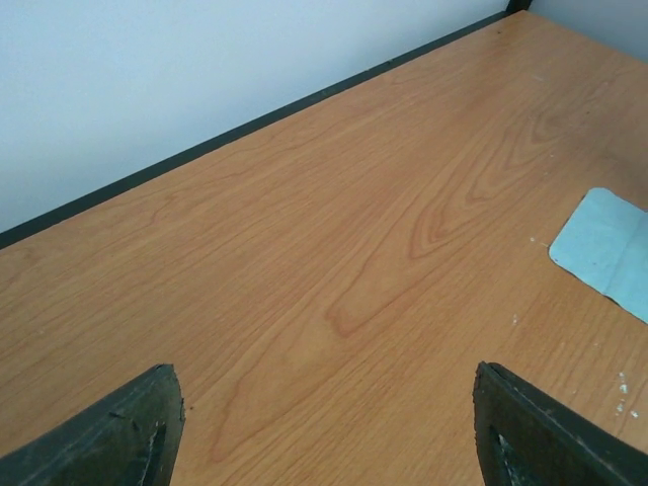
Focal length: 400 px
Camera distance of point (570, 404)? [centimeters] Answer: 25.7 centimeters
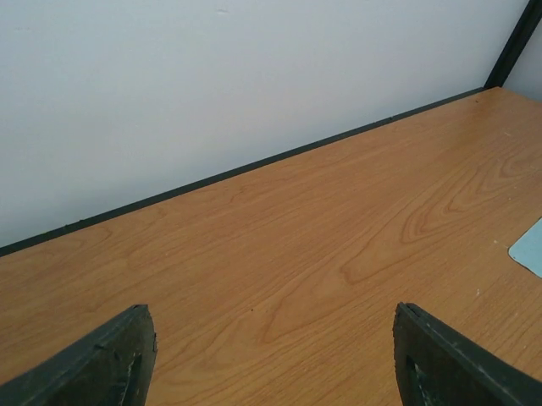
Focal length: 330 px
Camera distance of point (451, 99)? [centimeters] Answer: 72.0 centimeters
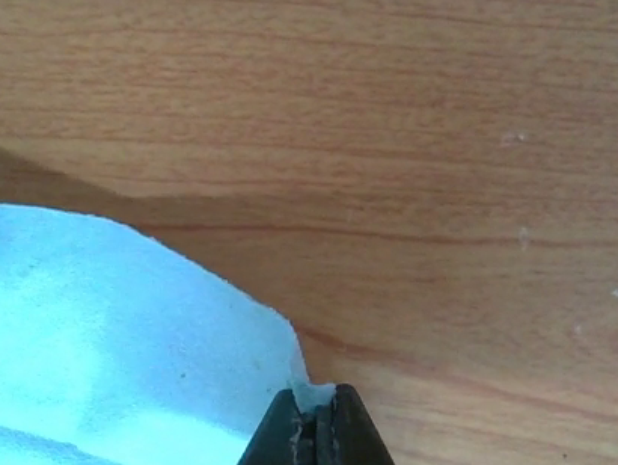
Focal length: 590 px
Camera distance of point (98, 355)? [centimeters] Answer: 11.6 centimeters
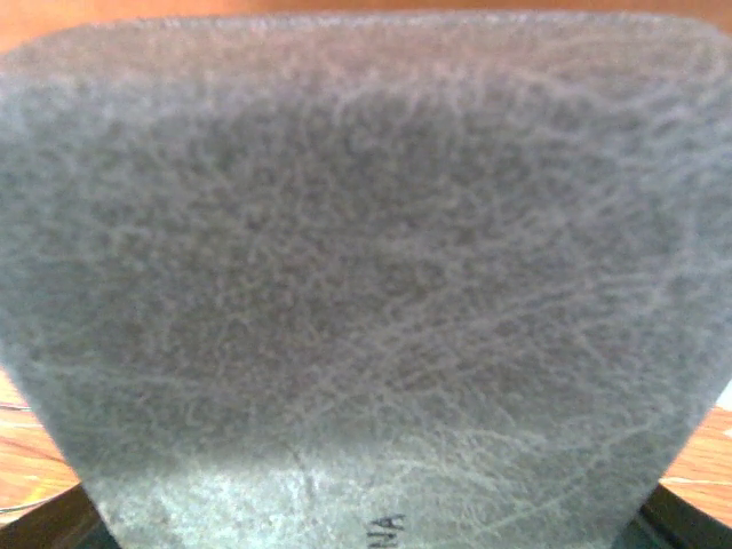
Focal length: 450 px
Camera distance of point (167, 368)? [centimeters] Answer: 5.1 centimeters
